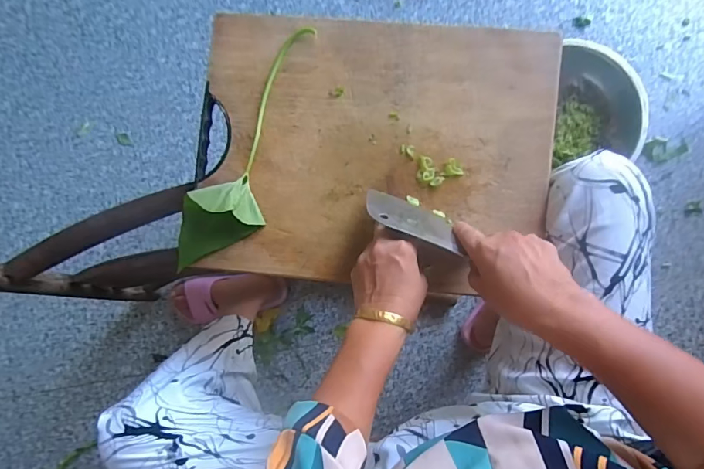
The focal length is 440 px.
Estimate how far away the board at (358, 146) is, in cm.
49.0
